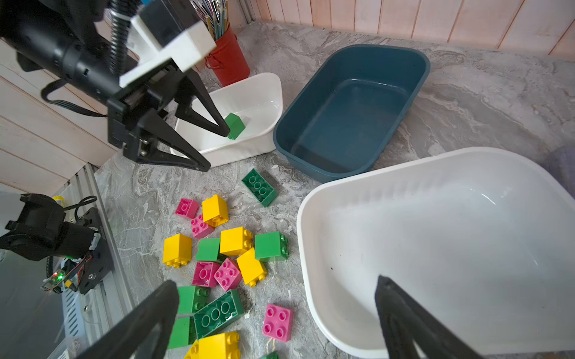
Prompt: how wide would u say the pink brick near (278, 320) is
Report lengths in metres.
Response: approximately 0.035m

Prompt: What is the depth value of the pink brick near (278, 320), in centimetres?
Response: approximately 24.6cm

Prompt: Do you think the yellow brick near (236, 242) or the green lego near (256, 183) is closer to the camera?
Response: the yellow brick

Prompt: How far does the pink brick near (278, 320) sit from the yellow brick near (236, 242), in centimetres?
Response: approximately 11.1cm

